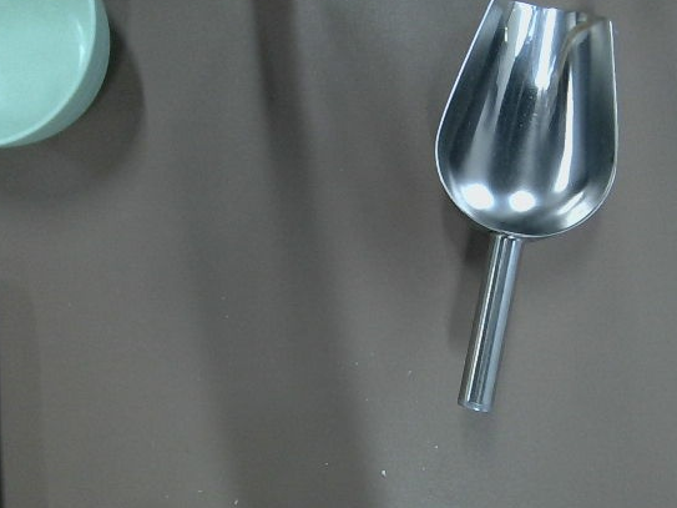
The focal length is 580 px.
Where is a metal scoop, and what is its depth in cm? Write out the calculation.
Pixel: (526, 136)
Endpoints: (479, 411), (552, 8)
Span in pixels = sqrt((552 - 479)^2 + (411 - 8)^2) = 410 px
Physical span ≈ 23.3 cm
Depth = focal length * physical span / span in pixels = 580 * 23.3 / 410 = 33.0 cm
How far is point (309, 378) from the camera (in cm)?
36.3
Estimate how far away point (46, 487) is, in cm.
37.9
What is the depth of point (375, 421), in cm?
36.1
